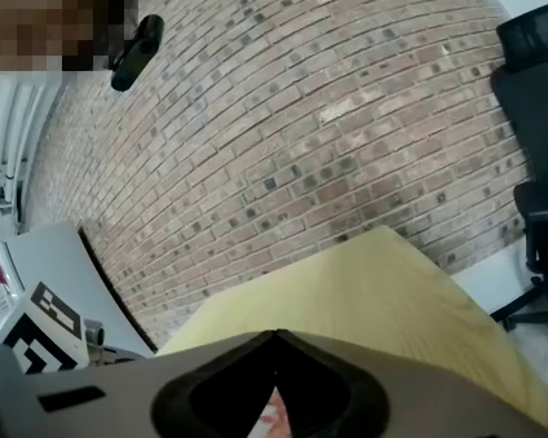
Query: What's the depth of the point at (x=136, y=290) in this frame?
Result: Approx. 103.7 centimetres.
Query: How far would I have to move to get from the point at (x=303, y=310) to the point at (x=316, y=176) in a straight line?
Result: Approx. 46.7 centimetres.
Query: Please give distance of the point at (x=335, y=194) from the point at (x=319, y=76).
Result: Approx. 40.2 centimetres.
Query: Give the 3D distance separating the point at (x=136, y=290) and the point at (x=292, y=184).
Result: Approx. 116.1 centimetres.
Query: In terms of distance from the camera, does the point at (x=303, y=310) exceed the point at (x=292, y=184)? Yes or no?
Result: No.
